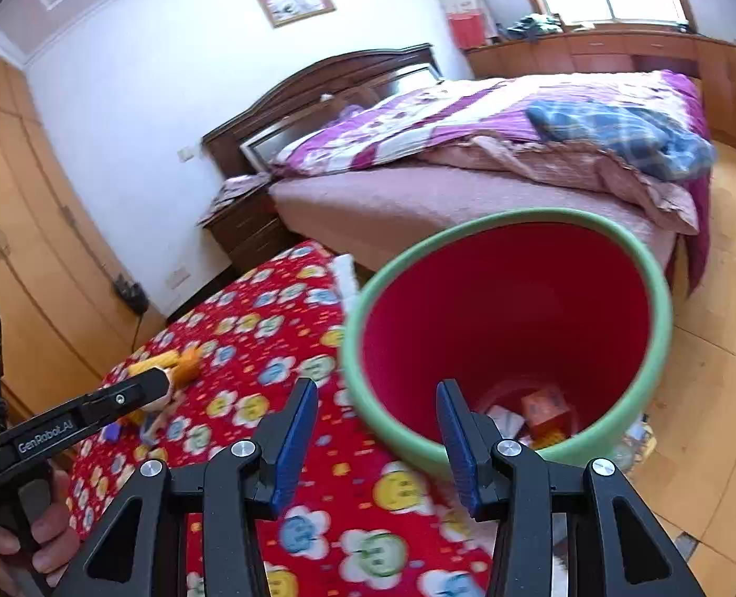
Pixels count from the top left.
How far back from the lens is pixel (121, 275) in metres? Reply in plain English. -> Estimated at 1.51 m.
Measure the straight-line distance from pixel (293, 75) to pixel (511, 404). (Unit: metres) Reply in plain English. -> roughly 2.37 m
How far does the camera sit from pixel (511, 404) in metres? Reply in plain English. -> It's about 0.36 m away.
Need the closer of pixel (329, 189) and pixel (158, 382) to the camera. Reply in plain English. -> That's pixel (158, 382).
quick check: pixel (372, 63) or pixel (113, 304) closer to cam? Reply in plain English. -> Closer: pixel (113, 304)
distance pixel (158, 382) and pixel (329, 189)
(Unit: metres) Reply in plain English. -> It comes to 1.13 m.
What's the camera's distance to pixel (293, 75) in metres? Reply in plain English. -> Maybe 1.85 m.
